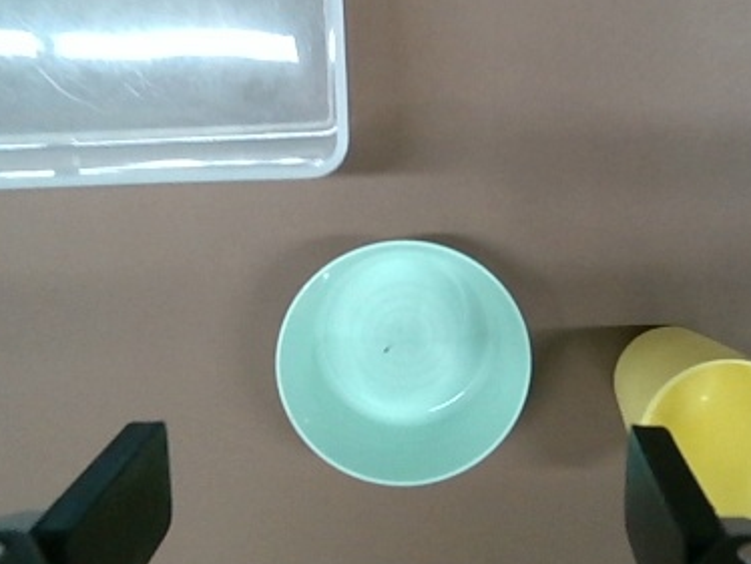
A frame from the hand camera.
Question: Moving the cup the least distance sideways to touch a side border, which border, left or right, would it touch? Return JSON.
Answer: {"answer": "right"}

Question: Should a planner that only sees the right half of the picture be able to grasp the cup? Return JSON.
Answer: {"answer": "yes"}

